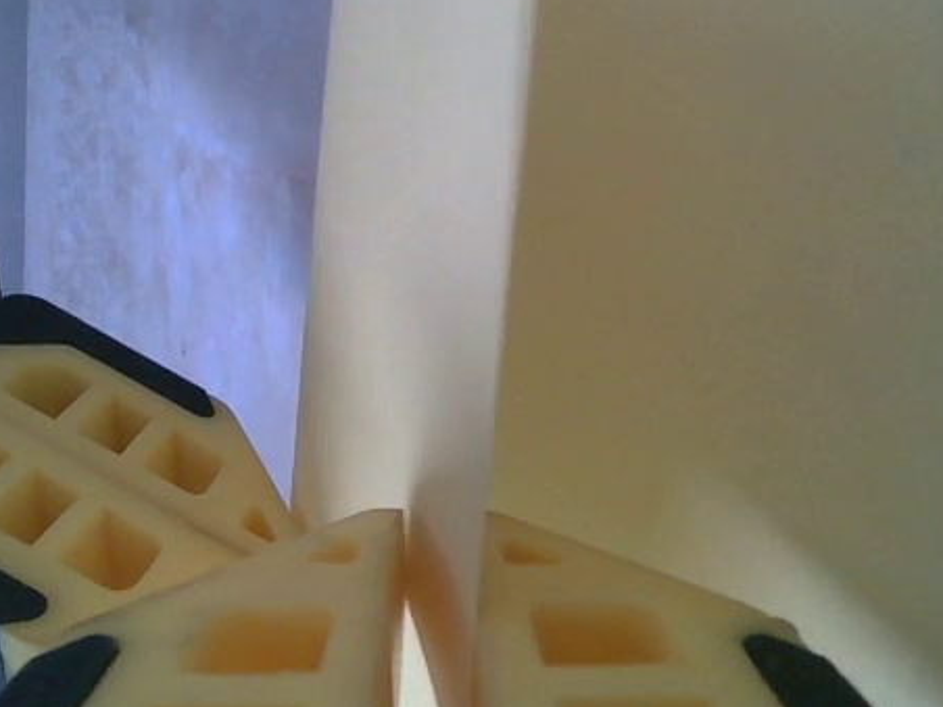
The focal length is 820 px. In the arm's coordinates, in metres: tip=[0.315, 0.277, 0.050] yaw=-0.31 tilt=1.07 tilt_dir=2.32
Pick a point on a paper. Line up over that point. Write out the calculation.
Paper: pixel (762, 151)
Going straight down, the gripper lands at: (663, 494)
Offset right in the image ≈ 0.017 m
Offset up in the image ≈ 0.046 m
Image right, in the arm's axes = (cos(yaw), sin(yaw)) = (cos(-0.31), sin(-0.31)) = (0.952, -0.305)
Image up, in the arm's axes = (-sin(yaw), cos(yaw)) = (0.305, 0.952)
Move = offset right × image right + offset up × image up = 0.017 × (0.952, -0.305) + 0.046 × (0.305, 0.952) = (0.030, 0.039) m
Target = tip + move = (0.315, 0.277) + (0.030, 0.039) = (0.345, 0.316) m
Length of the move = √(0.030² + 0.039²) = 0.049 m
Already lined up (within 0.02 m)? 0.049 ≥ 0.02, so no
